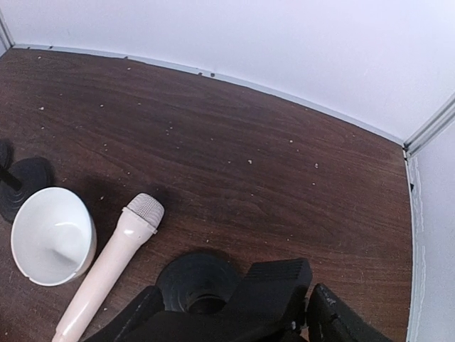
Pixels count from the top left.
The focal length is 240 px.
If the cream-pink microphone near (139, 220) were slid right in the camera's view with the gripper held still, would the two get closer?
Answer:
yes
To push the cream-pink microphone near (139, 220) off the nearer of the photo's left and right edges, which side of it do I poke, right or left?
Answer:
right
